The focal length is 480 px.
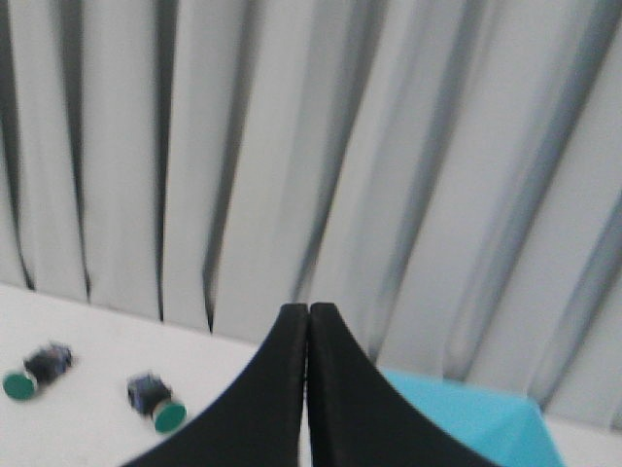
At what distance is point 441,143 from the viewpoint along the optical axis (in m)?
0.57

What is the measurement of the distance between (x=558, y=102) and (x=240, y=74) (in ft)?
1.16

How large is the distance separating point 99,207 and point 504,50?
540 mm

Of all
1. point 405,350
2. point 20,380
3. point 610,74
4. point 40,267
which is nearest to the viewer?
point 610,74

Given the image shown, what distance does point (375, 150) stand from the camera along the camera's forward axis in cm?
55.1

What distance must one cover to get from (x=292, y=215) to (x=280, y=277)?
0.09 metres

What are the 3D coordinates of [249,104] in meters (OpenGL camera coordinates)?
(-0.069, 0.139, -0.566)

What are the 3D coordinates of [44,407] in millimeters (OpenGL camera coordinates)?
(-308, -215, -563)

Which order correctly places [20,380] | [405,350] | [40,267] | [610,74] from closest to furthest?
[610,74] → [20,380] → [405,350] → [40,267]

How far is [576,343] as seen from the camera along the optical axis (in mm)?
633

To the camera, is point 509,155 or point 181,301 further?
point 181,301

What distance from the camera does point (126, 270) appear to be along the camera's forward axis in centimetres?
69.6

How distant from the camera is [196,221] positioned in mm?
623

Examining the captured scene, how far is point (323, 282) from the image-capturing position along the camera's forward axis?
25.05 inches

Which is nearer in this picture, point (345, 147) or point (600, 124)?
point (600, 124)

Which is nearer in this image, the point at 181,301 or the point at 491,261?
the point at 491,261

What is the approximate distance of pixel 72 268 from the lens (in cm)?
71.7

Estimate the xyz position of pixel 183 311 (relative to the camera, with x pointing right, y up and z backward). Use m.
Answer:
(-0.185, -0.133, -0.712)

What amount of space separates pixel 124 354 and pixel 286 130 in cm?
38.1

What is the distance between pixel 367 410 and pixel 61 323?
0.73m

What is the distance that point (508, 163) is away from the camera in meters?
0.52

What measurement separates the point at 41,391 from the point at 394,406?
0.64 metres

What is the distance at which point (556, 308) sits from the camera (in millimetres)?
584
